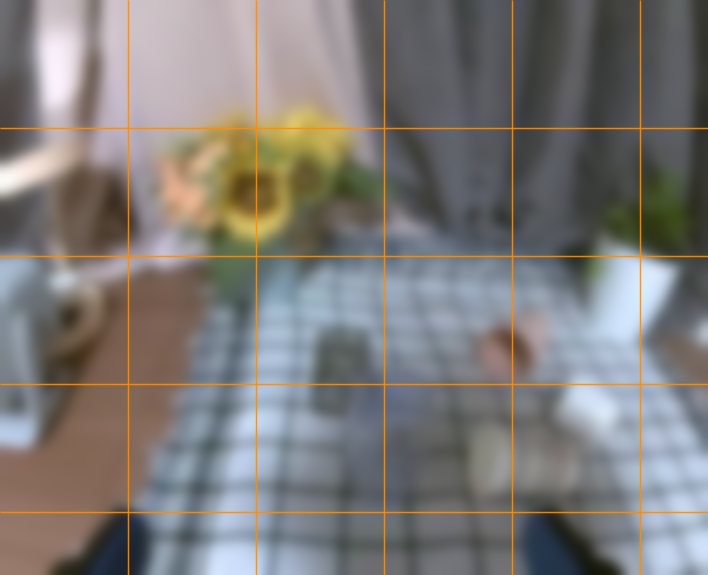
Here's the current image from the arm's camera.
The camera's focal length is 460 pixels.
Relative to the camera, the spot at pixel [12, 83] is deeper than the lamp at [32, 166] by 0.126 m.
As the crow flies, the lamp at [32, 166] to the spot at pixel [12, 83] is 0.312 m.
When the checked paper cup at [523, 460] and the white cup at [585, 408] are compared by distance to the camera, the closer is the checked paper cup.
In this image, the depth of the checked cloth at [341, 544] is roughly 0.337 m.
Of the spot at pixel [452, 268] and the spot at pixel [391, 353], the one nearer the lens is the spot at pixel [391, 353].
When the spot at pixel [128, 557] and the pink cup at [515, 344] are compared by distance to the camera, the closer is the spot at pixel [128, 557].
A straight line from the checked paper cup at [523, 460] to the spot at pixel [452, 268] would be 0.440 m long.
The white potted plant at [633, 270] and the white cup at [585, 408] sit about 0.255 m from each other.
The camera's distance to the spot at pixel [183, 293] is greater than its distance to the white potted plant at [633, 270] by 0.128 m.
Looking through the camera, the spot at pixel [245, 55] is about 0.599 m away.
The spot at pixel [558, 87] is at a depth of 0.572 m.
